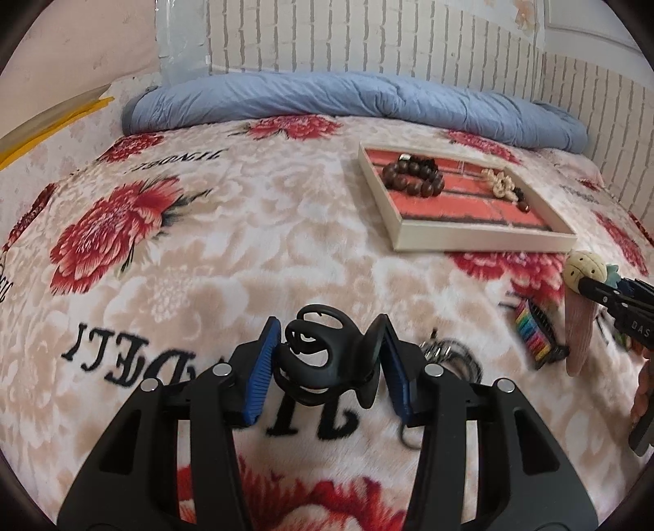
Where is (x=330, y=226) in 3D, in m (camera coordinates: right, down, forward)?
(0.004, -0.036, 0.266)

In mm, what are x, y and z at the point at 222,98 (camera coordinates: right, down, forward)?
(-330, -512, 632)

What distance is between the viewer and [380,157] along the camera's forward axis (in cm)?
40.3

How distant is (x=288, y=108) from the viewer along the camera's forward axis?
67.2 centimetres

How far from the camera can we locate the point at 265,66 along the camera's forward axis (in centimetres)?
88.8

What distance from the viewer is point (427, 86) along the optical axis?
2.345ft

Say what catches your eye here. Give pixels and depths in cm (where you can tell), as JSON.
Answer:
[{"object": "black hair clip", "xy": [323, 354]}, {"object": "flowered blanket", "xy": [204, 254], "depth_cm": 23.3}]

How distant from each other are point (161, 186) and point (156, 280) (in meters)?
0.22

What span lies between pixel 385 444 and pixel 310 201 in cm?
26.1

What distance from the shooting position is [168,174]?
1.237 ft

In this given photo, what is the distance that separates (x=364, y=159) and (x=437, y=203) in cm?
12.4

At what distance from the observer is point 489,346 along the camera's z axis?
16.8 centimetres

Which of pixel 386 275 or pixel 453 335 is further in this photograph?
pixel 386 275

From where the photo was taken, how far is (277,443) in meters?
0.12

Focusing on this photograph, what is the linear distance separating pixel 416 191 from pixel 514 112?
861 millimetres

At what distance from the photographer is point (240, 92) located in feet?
2.09

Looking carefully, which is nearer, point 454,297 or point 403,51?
point 454,297

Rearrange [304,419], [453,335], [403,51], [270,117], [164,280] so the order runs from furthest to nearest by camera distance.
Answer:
[403,51] → [270,117] → [164,280] → [453,335] → [304,419]
